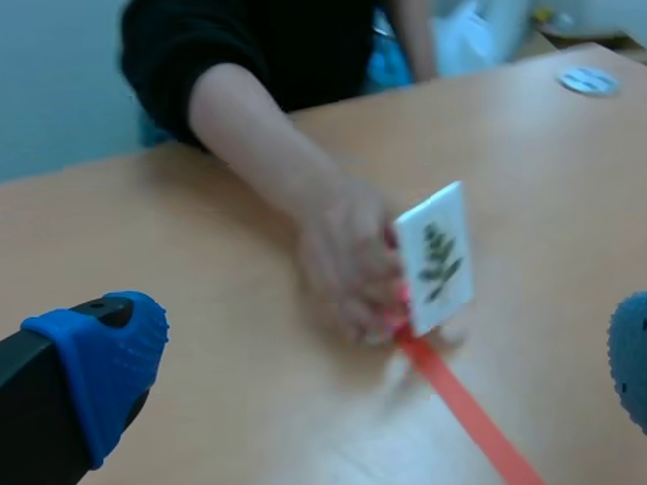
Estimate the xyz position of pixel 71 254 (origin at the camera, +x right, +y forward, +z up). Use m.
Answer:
(-0.222, 0.504, -0.011)

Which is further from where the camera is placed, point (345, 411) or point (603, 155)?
point (603, 155)

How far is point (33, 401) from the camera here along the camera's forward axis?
0.257 feet

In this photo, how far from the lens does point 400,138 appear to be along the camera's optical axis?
25.82 inches

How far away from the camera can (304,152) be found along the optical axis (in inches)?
18.18

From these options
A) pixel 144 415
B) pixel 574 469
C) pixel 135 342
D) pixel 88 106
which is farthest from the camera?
pixel 88 106

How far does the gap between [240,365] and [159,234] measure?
179mm

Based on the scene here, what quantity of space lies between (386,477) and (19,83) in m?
0.852

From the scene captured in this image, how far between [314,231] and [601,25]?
241.0 centimetres

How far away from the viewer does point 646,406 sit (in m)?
0.096

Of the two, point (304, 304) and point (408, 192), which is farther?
point (408, 192)

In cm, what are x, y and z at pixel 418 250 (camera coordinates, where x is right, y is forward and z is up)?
(6.1, 36.3, -0.5)

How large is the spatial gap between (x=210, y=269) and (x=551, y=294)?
28.5 cm

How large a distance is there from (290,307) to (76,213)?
0.249 meters

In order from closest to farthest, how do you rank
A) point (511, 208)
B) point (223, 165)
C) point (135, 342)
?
point (135, 342) < point (511, 208) < point (223, 165)

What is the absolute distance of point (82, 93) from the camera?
3.138 feet

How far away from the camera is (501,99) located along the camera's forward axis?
0.732 meters

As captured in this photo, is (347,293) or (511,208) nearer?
(347,293)

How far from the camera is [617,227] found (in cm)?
52.1

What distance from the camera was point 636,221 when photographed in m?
0.529

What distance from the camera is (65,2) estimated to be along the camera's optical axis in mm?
874

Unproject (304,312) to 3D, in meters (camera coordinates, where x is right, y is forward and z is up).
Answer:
(-0.014, 0.442, -0.055)

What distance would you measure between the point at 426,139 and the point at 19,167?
695 millimetres
